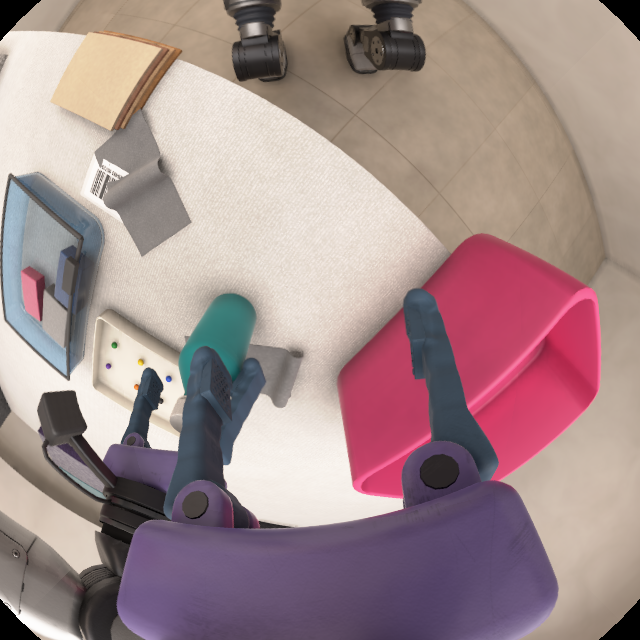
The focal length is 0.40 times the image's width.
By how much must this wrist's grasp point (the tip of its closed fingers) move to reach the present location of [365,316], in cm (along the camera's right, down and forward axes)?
(5.9, -1.5, 16.6)

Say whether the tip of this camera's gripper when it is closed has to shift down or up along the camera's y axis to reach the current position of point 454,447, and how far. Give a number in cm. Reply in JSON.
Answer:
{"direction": "down", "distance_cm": 2.0}

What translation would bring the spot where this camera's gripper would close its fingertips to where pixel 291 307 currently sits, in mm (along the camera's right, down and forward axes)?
(-27, -25, 154)

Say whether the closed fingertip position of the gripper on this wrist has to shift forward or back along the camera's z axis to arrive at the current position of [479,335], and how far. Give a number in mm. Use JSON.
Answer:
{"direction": "forward", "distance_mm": 46}

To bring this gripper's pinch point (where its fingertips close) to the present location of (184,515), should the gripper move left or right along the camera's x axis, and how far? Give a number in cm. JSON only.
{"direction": "left", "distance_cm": 3.2}

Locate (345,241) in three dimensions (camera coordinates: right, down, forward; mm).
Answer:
(26, -81, 254)

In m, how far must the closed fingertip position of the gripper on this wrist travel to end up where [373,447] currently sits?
0.14

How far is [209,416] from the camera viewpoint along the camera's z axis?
0.316ft

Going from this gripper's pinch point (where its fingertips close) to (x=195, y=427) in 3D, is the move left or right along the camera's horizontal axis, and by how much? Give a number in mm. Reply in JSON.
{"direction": "left", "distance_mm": 43}

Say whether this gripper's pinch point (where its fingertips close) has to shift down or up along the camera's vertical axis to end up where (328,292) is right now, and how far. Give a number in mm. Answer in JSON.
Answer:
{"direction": "up", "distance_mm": 41}

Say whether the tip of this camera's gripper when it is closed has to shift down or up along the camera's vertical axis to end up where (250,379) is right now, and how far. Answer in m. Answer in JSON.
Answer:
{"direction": "down", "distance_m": 0.037}

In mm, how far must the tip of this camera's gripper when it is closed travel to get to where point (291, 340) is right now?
181

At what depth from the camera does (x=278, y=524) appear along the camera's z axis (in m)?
0.77

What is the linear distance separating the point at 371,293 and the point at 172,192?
24.5 centimetres

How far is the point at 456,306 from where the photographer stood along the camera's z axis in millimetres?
219

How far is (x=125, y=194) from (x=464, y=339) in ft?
1.16

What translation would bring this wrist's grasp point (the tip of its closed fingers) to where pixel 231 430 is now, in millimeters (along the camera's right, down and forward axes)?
(-58, 69, 29)

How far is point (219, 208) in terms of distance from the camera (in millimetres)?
226

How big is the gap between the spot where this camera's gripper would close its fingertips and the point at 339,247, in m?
0.15

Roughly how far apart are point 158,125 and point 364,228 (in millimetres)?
247
